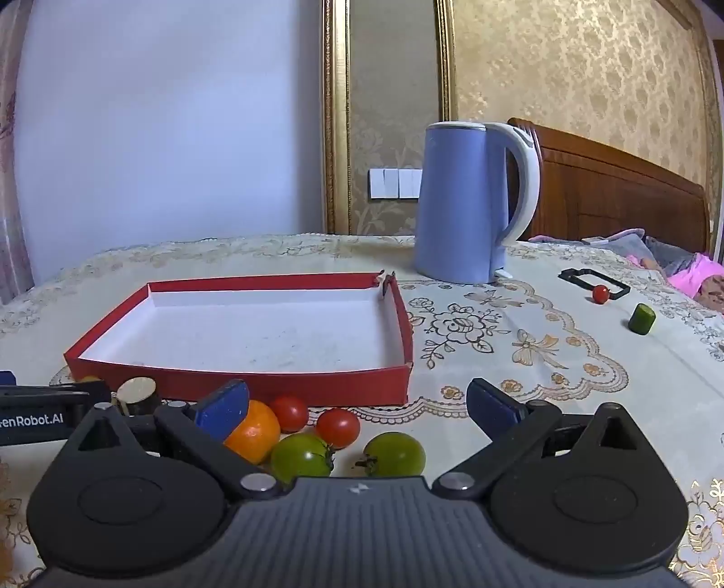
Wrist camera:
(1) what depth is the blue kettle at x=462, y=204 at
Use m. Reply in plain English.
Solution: Somewhere near 0.425 meters.
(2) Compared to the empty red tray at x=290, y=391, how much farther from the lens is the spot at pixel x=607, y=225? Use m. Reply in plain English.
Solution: Approximately 0.840 meters.
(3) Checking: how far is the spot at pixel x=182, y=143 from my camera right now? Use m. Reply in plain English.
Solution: Maybe 0.854 meters.
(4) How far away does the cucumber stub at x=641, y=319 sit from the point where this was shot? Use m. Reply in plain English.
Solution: 0.307 meters.
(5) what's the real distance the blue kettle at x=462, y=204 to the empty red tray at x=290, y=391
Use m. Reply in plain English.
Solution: Around 0.333 meters, point to point.
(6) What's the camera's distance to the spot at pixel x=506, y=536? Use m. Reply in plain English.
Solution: I'd estimate 0.040 meters.
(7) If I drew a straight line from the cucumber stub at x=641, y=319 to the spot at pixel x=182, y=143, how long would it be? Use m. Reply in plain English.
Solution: About 1.161 meters apart.
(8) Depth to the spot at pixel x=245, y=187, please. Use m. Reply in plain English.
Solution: 0.946 meters from the camera.
